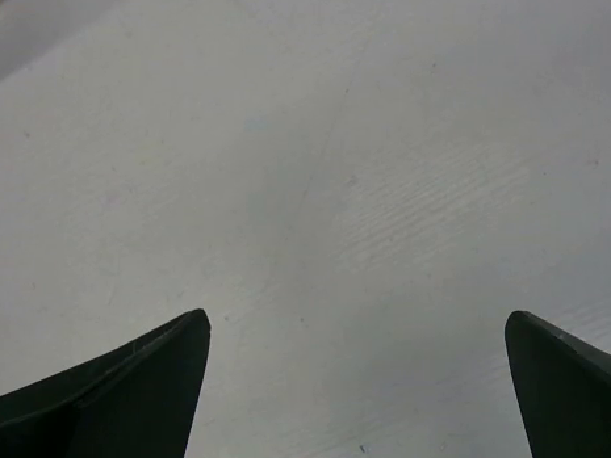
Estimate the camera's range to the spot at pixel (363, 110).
Maybe 28.4cm.
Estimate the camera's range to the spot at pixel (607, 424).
Maybe 8.3cm.
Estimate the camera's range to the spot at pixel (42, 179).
Maybe 33.6cm.
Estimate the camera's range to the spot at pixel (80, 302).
Maybe 32.3cm.
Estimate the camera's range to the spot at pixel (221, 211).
Maybe 30.2cm.
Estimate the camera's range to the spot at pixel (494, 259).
Maybe 25.8cm.
